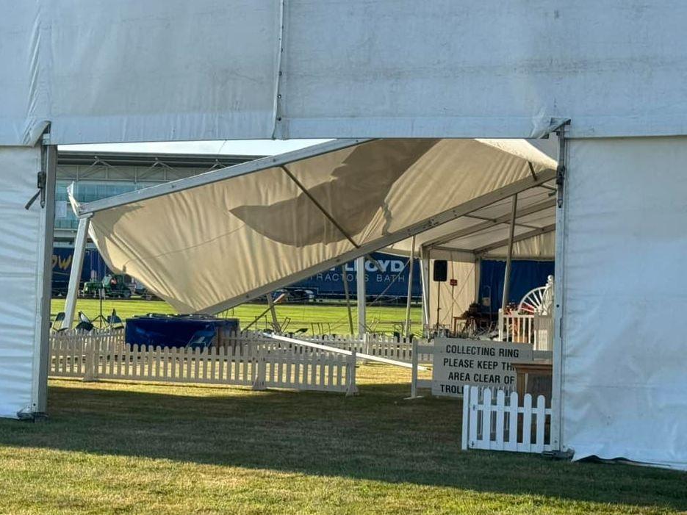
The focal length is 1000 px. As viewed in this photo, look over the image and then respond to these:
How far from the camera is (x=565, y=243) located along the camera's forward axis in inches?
340

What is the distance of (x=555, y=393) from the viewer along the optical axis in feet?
28.2

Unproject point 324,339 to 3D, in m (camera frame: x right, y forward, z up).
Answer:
(-0.39, 20.27, -1.67)

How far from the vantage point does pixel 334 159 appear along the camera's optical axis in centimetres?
1332

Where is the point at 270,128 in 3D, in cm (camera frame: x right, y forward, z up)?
(-69, 937, 121)

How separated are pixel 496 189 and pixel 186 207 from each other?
5.16m

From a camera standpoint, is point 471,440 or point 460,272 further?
point 460,272

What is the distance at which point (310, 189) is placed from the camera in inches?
562

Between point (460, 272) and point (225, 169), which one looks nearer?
point (225, 169)

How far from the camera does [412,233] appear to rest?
55.7 feet

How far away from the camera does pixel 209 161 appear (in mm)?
40781

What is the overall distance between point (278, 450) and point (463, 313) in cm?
2236

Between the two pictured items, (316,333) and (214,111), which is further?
(316,333)

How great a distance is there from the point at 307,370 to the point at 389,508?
777 centimetres

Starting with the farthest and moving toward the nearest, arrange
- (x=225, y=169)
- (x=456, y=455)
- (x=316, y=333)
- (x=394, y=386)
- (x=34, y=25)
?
(x=316, y=333) > (x=394, y=386) > (x=225, y=169) > (x=34, y=25) > (x=456, y=455)

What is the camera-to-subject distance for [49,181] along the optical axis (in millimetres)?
10234

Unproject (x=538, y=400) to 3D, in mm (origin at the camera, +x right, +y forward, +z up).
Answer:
(1656, 8516, -1212)

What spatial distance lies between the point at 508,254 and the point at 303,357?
21.9ft

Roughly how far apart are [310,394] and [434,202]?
13.4ft

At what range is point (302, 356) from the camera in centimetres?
1433

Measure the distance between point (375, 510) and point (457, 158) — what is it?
909 centimetres

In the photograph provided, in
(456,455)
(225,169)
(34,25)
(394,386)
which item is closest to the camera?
(456,455)

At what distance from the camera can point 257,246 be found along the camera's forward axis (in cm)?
1638
